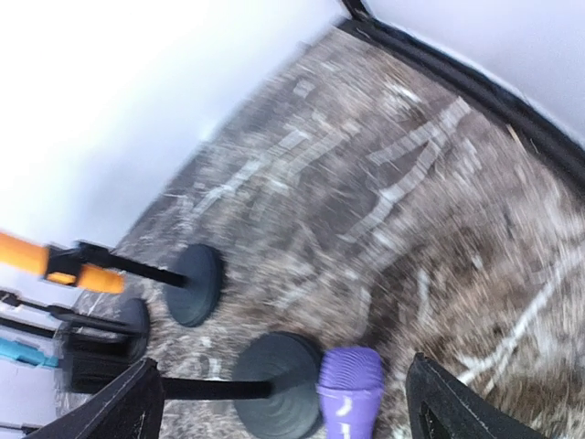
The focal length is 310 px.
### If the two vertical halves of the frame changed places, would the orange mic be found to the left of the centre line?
No.

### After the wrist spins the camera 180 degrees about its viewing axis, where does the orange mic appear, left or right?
Right.

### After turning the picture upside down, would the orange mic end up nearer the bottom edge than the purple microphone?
Yes.

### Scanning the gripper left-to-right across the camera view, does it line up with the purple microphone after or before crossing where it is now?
After.

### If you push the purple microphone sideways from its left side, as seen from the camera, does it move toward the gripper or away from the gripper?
Away from the gripper.

